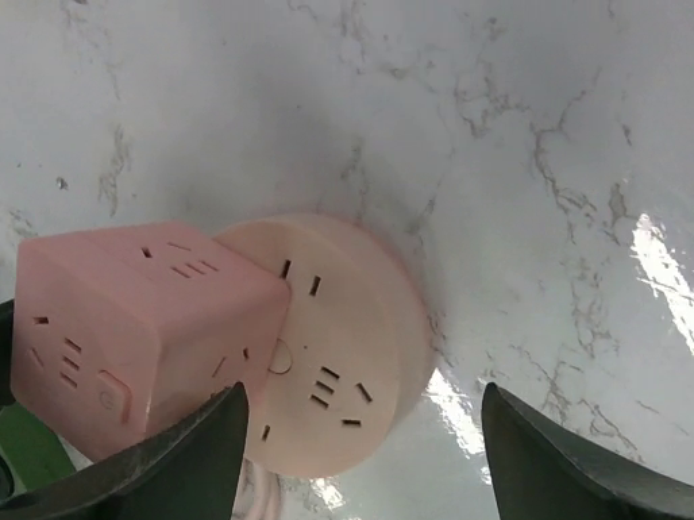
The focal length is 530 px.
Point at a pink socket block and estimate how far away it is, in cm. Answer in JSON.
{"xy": [143, 318], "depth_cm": 13.3}
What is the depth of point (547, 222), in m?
0.181
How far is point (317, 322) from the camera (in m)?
0.181
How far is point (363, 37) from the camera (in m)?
0.182
